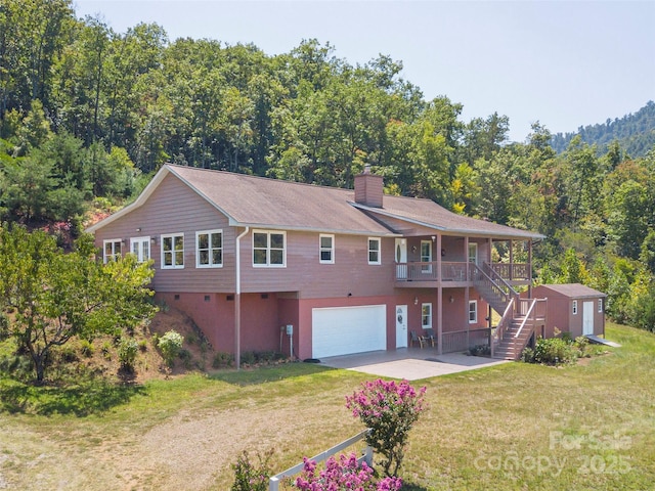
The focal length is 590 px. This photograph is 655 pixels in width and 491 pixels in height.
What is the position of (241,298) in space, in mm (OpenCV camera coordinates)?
(-3118, 1900, 21297)

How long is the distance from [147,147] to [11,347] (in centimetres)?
3516

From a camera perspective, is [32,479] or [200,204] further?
[200,204]

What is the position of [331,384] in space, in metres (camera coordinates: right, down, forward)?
(0.11, 4.07, 17.34)

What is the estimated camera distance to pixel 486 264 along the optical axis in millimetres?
26391

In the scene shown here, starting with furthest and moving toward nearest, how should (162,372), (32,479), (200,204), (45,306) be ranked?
(200,204)
(162,372)
(45,306)
(32,479)

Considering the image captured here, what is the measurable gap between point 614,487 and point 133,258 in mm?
13964

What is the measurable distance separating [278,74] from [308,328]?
4848 cm

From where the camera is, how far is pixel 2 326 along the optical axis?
18.2 meters

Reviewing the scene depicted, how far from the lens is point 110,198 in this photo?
36375mm

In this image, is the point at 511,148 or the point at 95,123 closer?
the point at 95,123

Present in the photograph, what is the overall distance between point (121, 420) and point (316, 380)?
652 cm

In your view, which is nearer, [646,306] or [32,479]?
[32,479]

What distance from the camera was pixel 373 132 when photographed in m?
47.5

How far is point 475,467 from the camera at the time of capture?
10.0 m

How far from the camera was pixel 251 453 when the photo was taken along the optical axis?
1059cm

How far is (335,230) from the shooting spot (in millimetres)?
22281

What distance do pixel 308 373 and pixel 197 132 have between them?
123ft

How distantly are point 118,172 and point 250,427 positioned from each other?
3007 centimetres

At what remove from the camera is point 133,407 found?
14.1 meters

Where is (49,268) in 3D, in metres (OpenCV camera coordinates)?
(-7.11, 0.59, 15.12)

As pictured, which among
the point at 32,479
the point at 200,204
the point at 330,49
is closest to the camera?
the point at 32,479

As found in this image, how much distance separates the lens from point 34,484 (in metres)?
9.19
